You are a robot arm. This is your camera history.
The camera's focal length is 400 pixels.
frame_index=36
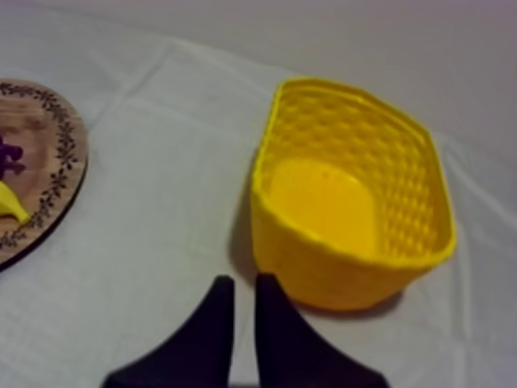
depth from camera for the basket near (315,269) 289 mm
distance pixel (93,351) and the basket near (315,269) 180 mm
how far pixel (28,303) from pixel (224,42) 483 mm
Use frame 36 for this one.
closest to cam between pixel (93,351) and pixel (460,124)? pixel (93,351)
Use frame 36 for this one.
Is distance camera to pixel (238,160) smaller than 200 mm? nope
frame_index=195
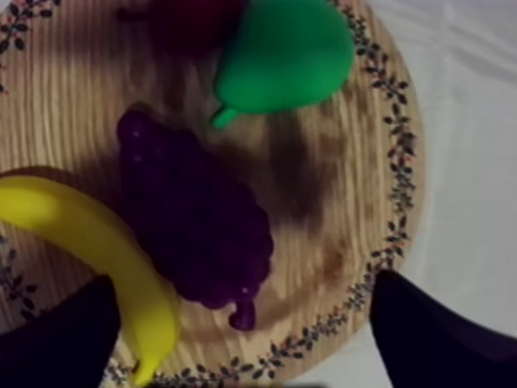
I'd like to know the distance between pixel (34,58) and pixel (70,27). 26 mm
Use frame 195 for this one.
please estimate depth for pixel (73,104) 201 mm
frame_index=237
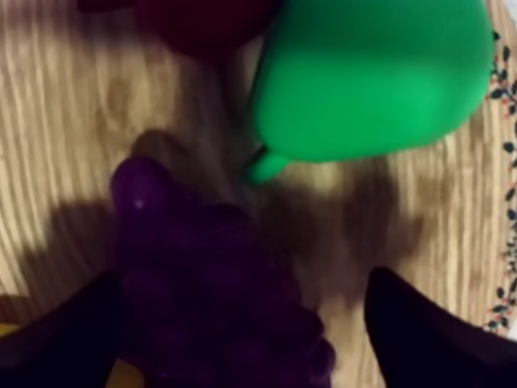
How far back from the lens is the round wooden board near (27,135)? 121 mm
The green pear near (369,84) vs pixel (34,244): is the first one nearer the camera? yep
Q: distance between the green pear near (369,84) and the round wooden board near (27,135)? 110 mm
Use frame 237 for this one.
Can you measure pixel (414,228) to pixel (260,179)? 70 mm
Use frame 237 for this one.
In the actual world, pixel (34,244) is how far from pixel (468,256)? 181 mm
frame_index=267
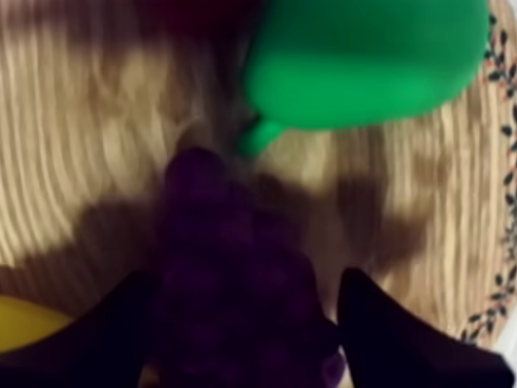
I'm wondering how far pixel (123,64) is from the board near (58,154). 38 mm
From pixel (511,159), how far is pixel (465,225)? 38 mm
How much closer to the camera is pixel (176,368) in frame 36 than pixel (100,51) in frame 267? 52 mm
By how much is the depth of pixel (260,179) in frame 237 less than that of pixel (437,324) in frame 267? 31 mm
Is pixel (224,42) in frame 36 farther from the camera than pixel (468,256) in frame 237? yep
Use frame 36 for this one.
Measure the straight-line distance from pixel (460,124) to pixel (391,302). 391 mm
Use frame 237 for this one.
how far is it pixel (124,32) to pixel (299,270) 108 mm
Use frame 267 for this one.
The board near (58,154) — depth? 124 mm
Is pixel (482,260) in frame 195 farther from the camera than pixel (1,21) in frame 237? yep
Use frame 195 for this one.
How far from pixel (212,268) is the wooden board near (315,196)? 90 mm
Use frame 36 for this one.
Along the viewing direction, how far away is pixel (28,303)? 278 mm
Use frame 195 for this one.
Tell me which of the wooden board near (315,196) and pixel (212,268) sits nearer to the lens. pixel (212,268)
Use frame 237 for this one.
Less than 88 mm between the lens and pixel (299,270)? nope
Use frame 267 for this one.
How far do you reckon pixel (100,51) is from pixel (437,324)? 180 mm
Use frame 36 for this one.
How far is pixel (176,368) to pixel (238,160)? 386 mm
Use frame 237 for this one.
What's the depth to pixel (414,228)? 158 mm
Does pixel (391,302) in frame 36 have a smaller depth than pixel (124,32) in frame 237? nope
